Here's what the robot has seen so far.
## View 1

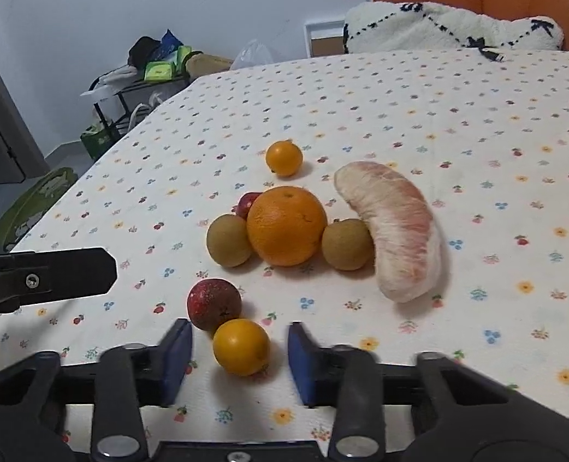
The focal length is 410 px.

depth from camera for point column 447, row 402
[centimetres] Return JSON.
{"result_cm": 7.0}
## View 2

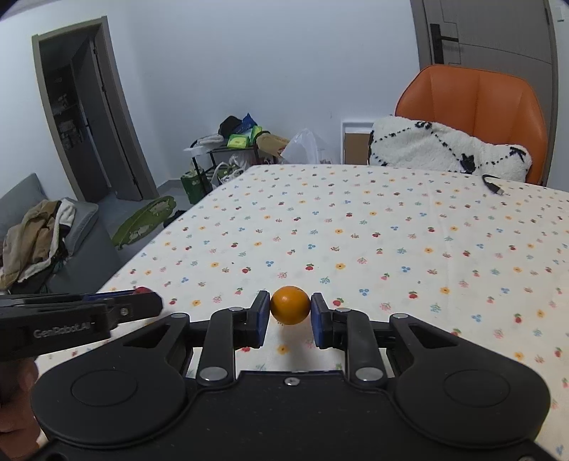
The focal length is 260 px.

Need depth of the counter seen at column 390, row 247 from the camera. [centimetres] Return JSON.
{"result_cm": 22.8}
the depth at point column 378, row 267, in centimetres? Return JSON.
{"result_cm": 21.3}
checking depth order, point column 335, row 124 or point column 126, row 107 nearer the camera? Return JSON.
{"result": "point column 335, row 124"}
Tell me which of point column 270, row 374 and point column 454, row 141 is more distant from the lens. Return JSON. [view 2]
{"result": "point column 454, row 141"}
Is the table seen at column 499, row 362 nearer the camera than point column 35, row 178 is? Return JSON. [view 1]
{"result": true}
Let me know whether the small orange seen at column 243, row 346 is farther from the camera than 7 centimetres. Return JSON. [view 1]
{"result": true}
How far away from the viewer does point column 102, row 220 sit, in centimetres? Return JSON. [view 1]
{"result_cm": 30.5}
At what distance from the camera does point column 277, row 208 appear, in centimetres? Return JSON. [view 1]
{"result_cm": 20.4}
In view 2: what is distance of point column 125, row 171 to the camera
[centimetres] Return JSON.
{"result_cm": 242.2}
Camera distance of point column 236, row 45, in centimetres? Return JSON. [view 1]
{"result_cm": 174.9}
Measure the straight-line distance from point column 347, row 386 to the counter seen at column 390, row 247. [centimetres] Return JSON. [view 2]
{"result_cm": 19.2}
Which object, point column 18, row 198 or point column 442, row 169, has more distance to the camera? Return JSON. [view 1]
{"result": "point column 18, row 198"}
